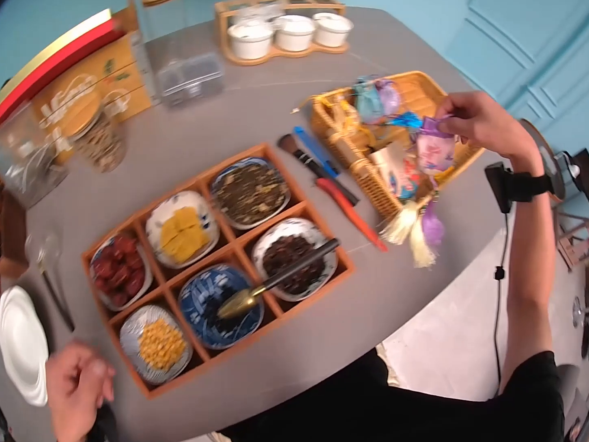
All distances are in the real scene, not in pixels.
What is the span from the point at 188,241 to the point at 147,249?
5.7 cm

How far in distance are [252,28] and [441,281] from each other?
2.056ft

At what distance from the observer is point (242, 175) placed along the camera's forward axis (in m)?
0.323

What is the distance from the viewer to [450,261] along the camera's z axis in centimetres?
37.4

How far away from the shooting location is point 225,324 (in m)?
0.285

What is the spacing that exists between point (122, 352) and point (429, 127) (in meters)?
0.481

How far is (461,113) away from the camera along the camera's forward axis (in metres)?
0.257

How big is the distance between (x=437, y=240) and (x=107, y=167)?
589mm

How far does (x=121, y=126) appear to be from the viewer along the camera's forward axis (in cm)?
35.1

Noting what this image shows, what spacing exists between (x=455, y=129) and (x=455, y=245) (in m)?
0.235

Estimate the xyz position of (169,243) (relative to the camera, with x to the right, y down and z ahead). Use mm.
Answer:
(-160, 28, 291)

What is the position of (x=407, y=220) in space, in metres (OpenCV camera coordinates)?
(0.162, -0.001, 0.335)

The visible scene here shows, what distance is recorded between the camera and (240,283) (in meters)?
0.302

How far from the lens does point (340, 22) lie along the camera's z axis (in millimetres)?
468

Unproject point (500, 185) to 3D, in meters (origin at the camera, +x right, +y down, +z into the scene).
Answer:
(0.277, -0.051, 0.249)

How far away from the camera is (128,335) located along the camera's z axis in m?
0.245

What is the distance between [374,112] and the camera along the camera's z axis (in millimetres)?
410

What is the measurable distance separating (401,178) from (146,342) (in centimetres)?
45.7
